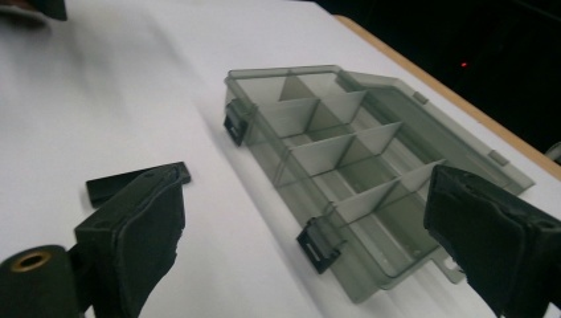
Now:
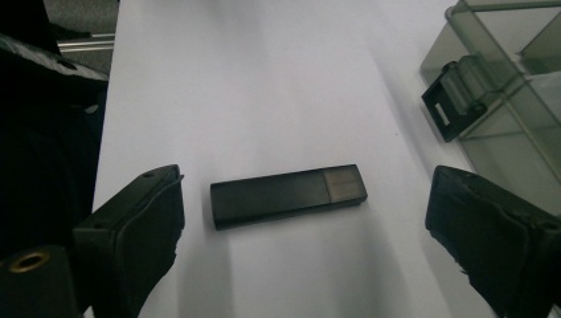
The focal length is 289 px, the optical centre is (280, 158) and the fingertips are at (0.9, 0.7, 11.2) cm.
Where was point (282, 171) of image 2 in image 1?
[137, 171]
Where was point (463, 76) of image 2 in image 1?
[234, 109]
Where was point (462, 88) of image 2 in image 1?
[235, 115]
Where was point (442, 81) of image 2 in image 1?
[228, 114]
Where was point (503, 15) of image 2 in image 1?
[253, 81]
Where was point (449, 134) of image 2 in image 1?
[237, 141]
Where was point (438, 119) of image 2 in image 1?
[232, 135]
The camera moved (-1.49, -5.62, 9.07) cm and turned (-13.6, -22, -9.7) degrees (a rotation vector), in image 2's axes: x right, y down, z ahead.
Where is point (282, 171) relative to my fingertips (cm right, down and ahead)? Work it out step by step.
In image 1: (137, 171)
Lens distortion: small
With the camera's turn undone = (137, 171) rotated by (13.6, 22, 9.7) degrees = (262, 90)
Shift in y = 90 - 171 = -81 px
Pixels from centre = 90 - 158 = -68 px
Depth = (focal length × move down - pixels from centre × move ahead) / shift = (289 × (-5.62) - (-68) × 9.07) / (-81) = (-1624.18 - (-616.76)) / (-81) = -1007.42 / (-81) = 12.4 cm
Right of the camera = (x - centre x) × depth / focal length = (282 - 280) × 12.4 / 289 = 0.1 cm
Down from the camera = (y - centre y) × depth / focal length = (171 - 158) × 12.4 / 289 = 0.6 cm
From the fingertips = (right, down, depth) - fingertips = (0.1, 0.6, 12.4) - (0.9, 0.7, 11.2) = (-0.8, -0.1, 1.2) cm
Between the fingers? maybe
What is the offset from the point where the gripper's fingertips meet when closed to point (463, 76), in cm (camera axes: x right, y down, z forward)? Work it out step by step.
In image 1: (234, 109)
Lens distortion: small
With the camera's turn undone = (234, 109) rotated by (13.6, 22, 9.7) degrees = (364, 34)
Shift in x = 364 - 463 = -99 px
Pixels from centre = 364 - 280 = 84 px
Depth = (focal length × move right - pixels from centre × move ahead) / shift = (289 × (-1.49) - 84 × 9.07) / (-99) = (-430.61 - 761.88) / (-99) = -1192.49 / (-99) = 12.0 cm
Right of the camera = (x - centre x) × depth / focal length = (463 - 280) × 12.0 / 289 = 7.6 cm
Down from the camera = (y - centre y) × depth / focal length = (76 - 158) × 12.0 / 289 = -3.4 cm
From the fingertips = (right, down, depth) - fingertips = (7.6, -3.4, 12.0) - (0.9, 0.7, 11.2) = (6.7, -4.1, 0.8) cm
Between the fingers? no
